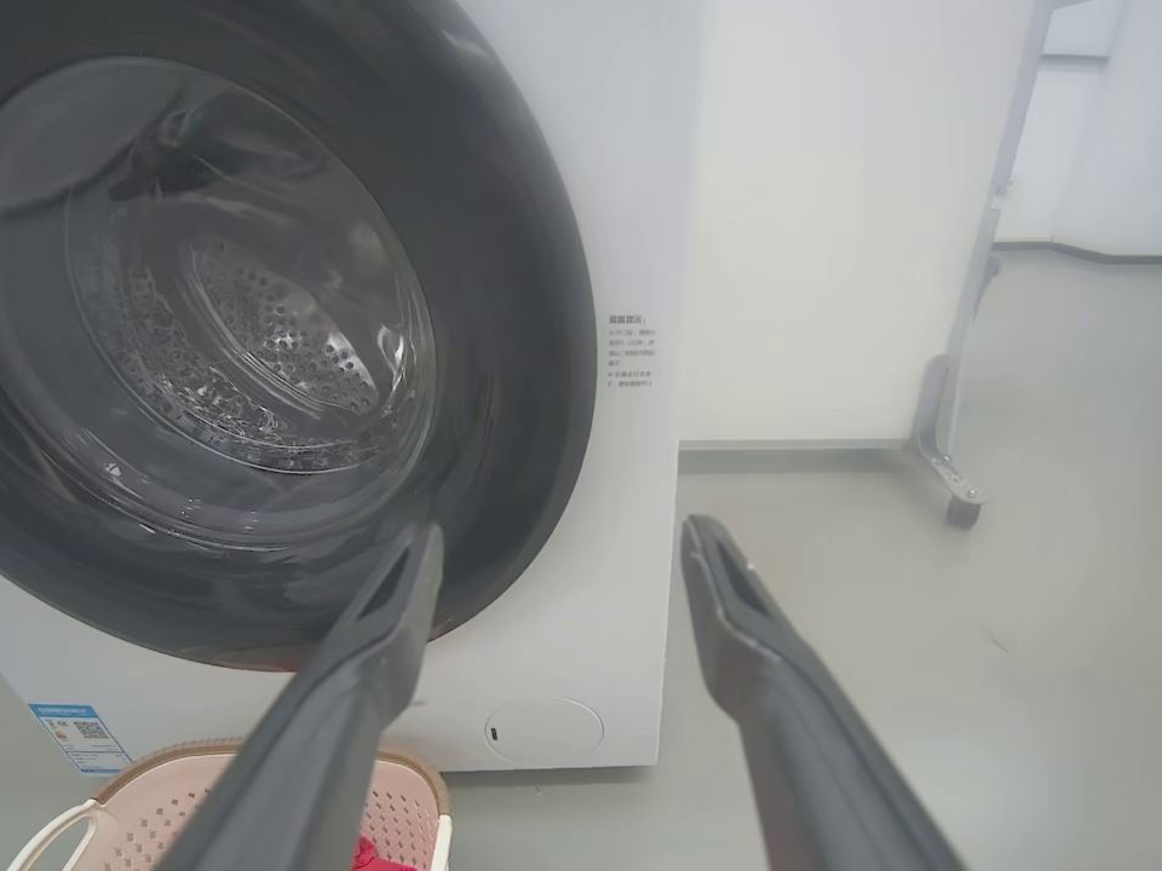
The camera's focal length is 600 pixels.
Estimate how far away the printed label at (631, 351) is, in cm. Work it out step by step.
Physical span ≈ 4.4 cm
Opposite edges: (631, 315), (631, 387)
Span in pixels = 387 - 315 = 72 px
Distance = focal length · physical span / span in pixels = 600 · 4.4 / 72 = 36.7 cm
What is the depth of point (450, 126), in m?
0.278
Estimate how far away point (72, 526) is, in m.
0.407
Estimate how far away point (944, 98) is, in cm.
73.9
